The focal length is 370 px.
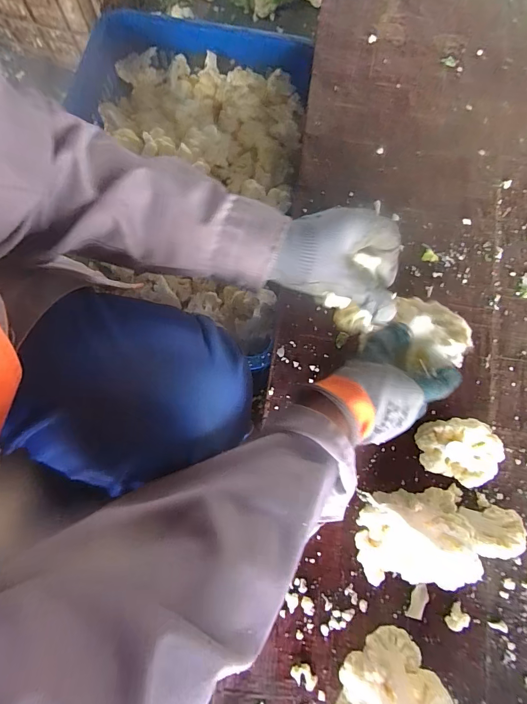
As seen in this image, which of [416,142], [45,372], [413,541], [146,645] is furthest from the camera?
[416,142]

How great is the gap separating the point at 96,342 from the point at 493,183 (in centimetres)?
53.0

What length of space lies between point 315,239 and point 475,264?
0.914 ft

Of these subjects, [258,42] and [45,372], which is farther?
[258,42]

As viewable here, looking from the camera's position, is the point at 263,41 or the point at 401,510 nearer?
the point at 401,510

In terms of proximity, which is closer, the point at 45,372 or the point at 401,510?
the point at 45,372

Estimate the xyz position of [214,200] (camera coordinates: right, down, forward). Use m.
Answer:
(-0.039, -0.122, 0.297)

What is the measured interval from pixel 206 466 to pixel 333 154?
0.45 metres

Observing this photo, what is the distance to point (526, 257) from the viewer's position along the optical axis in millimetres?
467

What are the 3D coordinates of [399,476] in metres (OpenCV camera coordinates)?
(0.150, 0.137, 0.405)

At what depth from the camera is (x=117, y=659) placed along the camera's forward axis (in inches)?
6.11

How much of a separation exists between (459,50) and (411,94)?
101 millimetres

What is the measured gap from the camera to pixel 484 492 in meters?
0.40

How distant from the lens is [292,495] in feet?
0.81

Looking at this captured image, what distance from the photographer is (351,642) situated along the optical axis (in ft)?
1.19

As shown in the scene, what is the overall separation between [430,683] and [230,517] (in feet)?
0.93

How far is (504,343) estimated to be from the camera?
44.2 cm

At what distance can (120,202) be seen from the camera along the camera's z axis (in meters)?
0.28

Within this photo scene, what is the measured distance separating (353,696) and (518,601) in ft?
0.65

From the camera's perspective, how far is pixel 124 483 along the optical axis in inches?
10.68

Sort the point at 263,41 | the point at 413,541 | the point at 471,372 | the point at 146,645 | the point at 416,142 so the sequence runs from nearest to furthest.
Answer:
the point at 146,645
the point at 413,541
the point at 471,372
the point at 416,142
the point at 263,41

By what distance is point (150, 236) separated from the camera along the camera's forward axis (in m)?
0.30

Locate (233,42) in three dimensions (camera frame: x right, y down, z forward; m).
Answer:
(-0.049, -0.497, 0.589)
